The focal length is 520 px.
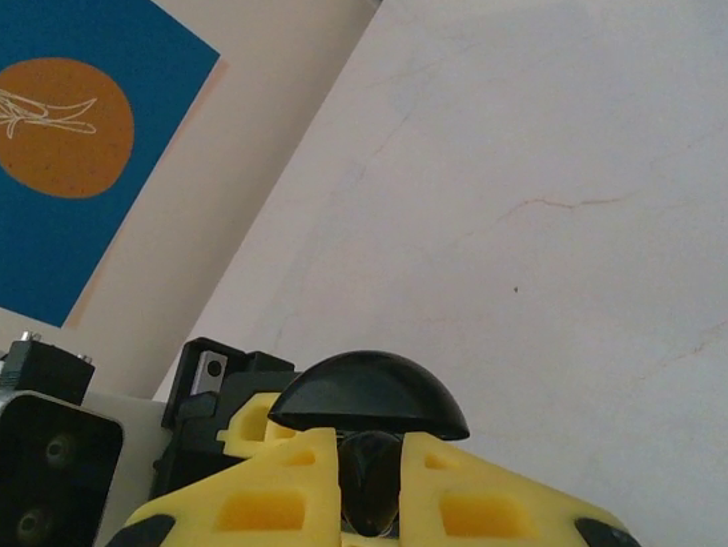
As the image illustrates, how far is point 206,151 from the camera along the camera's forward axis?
0.71m

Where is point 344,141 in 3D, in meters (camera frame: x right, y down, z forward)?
(-0.024, -0.157, 0.619)

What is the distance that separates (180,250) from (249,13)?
0.34 metres

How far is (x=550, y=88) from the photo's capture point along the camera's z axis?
414 millimetres

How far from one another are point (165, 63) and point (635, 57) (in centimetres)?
54.4

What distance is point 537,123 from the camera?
40.8cm

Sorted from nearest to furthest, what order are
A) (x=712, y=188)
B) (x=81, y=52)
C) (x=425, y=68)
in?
(x=712, y=188)
(x=425, y=68)
(x=81, y=52)

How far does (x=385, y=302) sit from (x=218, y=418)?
0.28m

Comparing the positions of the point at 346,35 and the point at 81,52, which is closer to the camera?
the point at 81,52

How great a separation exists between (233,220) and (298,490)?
719 millimetres

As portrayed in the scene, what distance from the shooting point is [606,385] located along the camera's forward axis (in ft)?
0.93

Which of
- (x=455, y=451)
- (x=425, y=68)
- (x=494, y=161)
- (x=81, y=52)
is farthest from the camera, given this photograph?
(x=81, y=52)

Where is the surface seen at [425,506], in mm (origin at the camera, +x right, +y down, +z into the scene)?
(8, 30, 67)

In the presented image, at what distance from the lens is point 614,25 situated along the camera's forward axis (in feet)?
1.29

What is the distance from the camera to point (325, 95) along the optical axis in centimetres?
79.2

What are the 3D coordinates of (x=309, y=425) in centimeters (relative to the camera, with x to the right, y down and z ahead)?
(-1.2, 3.5, 11.9)

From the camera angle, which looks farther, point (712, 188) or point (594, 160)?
point (594, 160)

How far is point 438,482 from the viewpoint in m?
0.07

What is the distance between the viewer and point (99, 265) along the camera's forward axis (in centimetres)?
67.2

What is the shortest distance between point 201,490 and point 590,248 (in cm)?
30.9

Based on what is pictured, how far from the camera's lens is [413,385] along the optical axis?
11.3 cm

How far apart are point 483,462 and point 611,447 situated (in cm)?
22.8

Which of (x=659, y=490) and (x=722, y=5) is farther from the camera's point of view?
(x=722, y=5)
